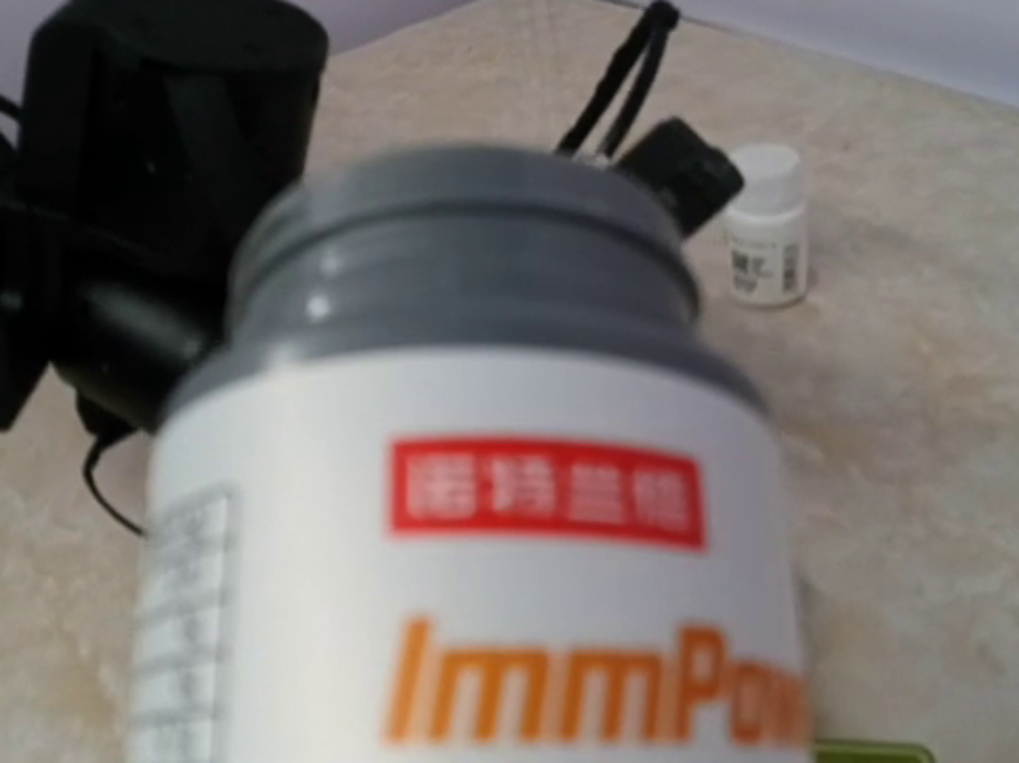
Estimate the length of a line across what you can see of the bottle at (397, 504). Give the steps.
Real span ≈ 4.5 cm
Edges: (148, 504), (784, 504)
Apparent span = 784 − 148 = 636 px
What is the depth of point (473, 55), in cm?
71.4
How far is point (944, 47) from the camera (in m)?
0.584
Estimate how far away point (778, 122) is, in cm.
54.9
